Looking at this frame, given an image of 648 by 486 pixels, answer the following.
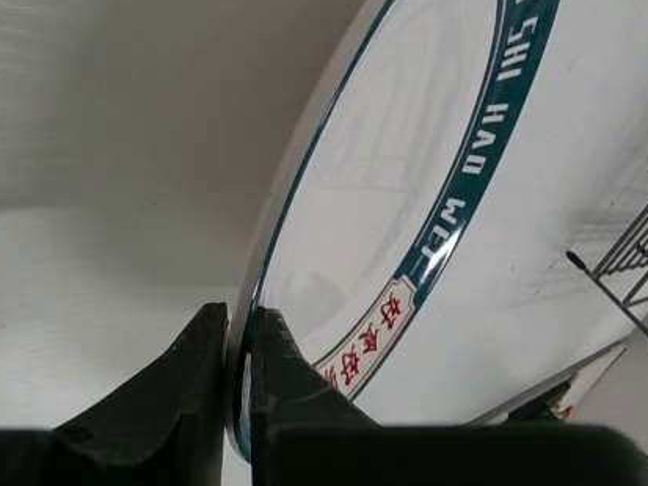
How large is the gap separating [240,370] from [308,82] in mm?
79

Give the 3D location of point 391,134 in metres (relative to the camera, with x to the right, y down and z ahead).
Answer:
(0.020, -0.034, 0.193)

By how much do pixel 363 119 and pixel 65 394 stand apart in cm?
12.1

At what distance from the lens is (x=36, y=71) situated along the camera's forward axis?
4.45 inches

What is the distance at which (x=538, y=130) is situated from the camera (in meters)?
0.287

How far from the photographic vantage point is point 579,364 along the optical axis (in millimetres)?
843

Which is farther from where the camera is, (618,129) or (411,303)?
(618,129)

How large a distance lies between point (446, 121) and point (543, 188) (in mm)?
156

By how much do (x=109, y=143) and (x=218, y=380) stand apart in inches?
2.34

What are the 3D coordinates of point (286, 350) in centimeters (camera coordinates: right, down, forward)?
(-0.7, 1.9, 10.9)

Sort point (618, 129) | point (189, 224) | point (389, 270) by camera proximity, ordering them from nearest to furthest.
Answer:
point (189, 224) < point (389, 270) < point (618, 129)

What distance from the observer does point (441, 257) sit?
0.821ft

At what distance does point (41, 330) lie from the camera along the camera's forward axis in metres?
0.156

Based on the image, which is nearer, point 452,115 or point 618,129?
point 452,115

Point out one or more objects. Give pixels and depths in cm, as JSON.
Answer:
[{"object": "plate", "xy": [415, 149], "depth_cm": 20.6}]

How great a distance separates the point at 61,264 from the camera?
145mm

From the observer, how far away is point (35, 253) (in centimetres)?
13.8

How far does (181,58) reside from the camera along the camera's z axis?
0.435 feet
